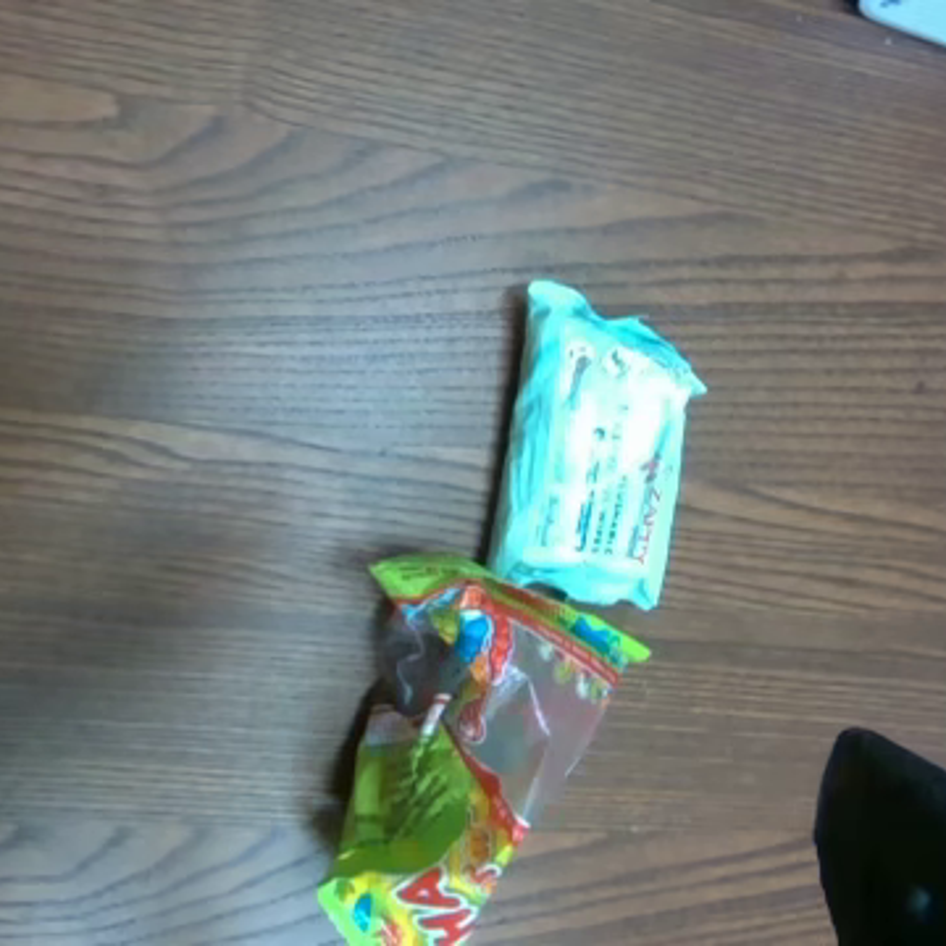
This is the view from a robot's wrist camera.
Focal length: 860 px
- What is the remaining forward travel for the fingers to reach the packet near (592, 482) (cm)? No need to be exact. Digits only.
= 23
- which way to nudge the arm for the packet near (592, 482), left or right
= right
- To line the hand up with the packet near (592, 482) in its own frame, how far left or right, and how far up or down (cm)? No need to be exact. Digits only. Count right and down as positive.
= 9, 8
